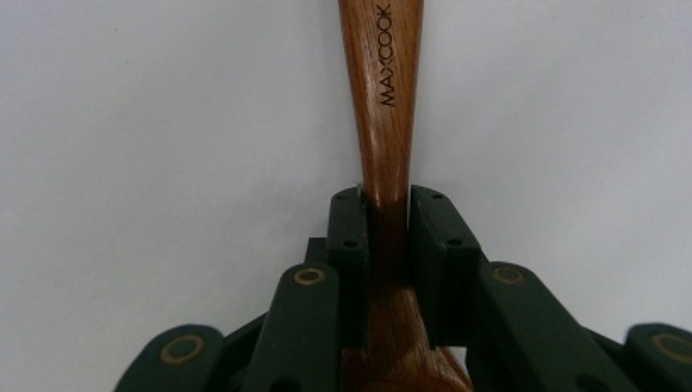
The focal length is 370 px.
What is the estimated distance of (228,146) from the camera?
0.366 ft

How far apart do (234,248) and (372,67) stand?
6.7cm

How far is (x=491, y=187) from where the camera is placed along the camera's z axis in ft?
0.385

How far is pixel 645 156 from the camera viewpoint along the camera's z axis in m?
0.119

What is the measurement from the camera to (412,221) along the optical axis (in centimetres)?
9.1

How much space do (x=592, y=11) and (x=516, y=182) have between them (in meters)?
0.059

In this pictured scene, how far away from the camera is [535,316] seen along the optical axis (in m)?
0.059

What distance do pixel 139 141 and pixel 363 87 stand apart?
0.230ft

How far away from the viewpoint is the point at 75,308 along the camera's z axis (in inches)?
4.39

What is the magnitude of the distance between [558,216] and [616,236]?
0.071ft

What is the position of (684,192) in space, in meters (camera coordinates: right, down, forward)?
(0.112, -0.001, 0.121)

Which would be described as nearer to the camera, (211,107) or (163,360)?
(163,360)

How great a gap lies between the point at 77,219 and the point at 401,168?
9.7cm

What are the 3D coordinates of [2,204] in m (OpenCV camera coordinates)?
(-0.102, 0.003, 0.109)

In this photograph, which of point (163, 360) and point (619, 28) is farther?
point (619, 28)

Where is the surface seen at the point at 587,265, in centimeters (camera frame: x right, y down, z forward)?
(8.0, 2.3, 12.1)

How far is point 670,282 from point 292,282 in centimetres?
13.2

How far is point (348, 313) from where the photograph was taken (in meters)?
0.077

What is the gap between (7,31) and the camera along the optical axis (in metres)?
0.106

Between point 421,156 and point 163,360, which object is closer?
point 163,360

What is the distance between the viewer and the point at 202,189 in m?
0.112
